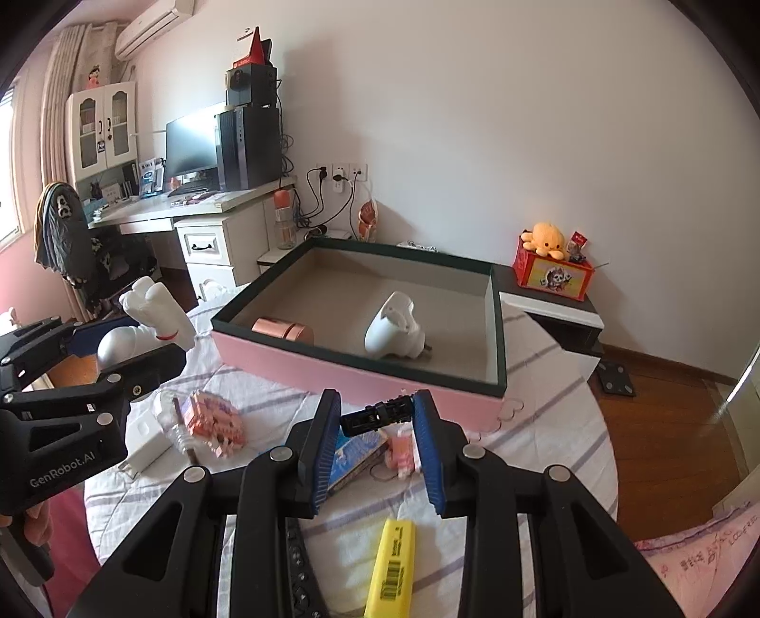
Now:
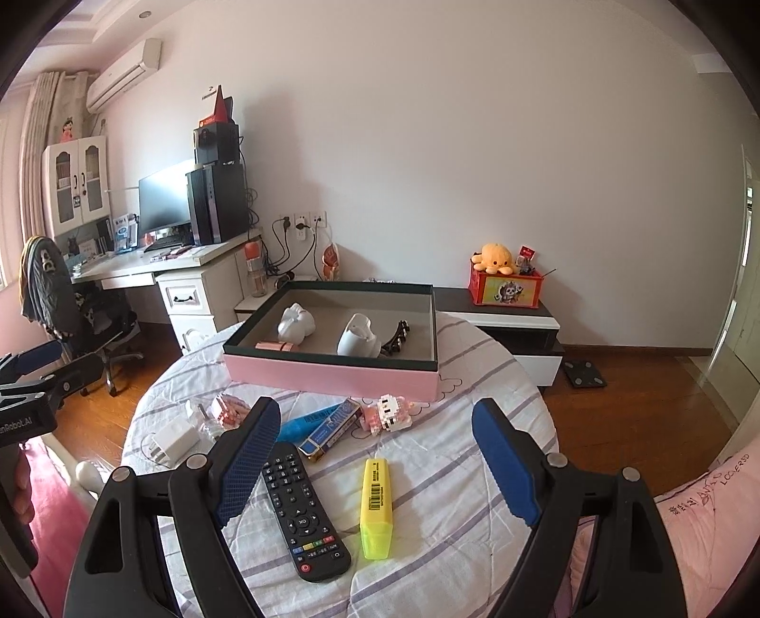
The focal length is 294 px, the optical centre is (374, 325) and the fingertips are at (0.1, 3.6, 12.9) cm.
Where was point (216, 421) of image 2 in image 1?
[187, 428]
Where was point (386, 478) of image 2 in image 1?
[410, 553]
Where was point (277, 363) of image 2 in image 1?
[278, 354]
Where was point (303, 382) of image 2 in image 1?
[312, 383]
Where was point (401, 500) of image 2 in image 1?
[426, 582]
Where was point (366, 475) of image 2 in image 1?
[383, 543]
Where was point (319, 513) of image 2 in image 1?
[310, 590]
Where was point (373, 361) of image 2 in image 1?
[412, 371]
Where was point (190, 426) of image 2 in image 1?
[159, 429]
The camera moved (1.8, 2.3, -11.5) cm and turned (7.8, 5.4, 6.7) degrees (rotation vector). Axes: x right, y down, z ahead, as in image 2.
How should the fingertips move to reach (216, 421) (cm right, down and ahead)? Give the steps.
In image 1: (187, 428)
Lens distortion: too large to triangulate
Depth ≈ 29.0 cm
Right of the camera ≈ -18.2 cm
Down from the camera ≈ 11.0 cm
From the fingertips = (right, down, depth) - fingertips = (-18.2, 11.0, 29.0) - (0.1, 3.6, 12.9) = (-18.3, 7.4, 16.1) cm
Between the fingers? no
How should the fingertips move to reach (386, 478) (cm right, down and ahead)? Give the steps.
In image 1: (410, 553)
Lens distortion: too large to triangulate
Depth ≈ 24.1 cm
Right of the camera ≈ 1.1 cm
Down from the camera ≈ 13.9 cm
From the fingertips = (right, down, depth) - fingertips = (1.1, 13.9, 24.1) - (0.1, 3.6, 12.9) = (1.0, 10.3, 11.2) cm
Between the fingers? no
